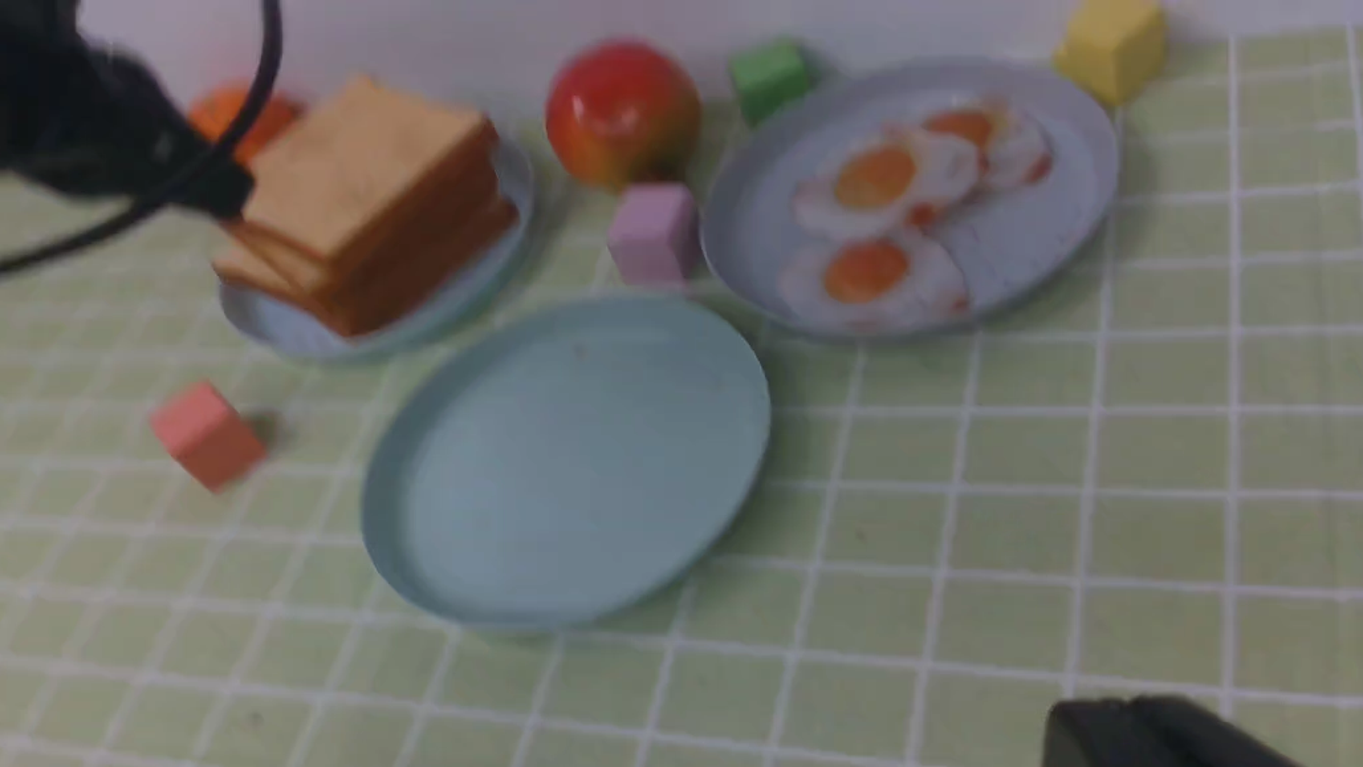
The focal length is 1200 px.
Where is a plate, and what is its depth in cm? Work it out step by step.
Pixel: (565, 462)
Opposite edges: (374, 563), (761, 369)
Apparent size = √((761 − 374)² + (563 − 369)²) = 433 px
True size ≈ 18.8 cm
Distance = focal length × true size / apparent size = 1200 × 18.8 / 433 = 52.1 cm
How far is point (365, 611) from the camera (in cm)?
52.7
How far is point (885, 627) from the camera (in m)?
0.44
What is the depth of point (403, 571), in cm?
52.2
